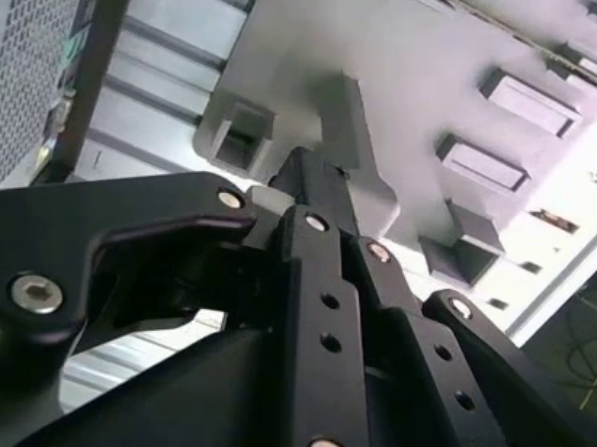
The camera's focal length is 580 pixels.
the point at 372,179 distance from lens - 24 centimeters
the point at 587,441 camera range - 10 centimeters
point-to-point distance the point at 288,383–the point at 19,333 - 3 centimeters
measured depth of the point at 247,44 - 33 centimeters
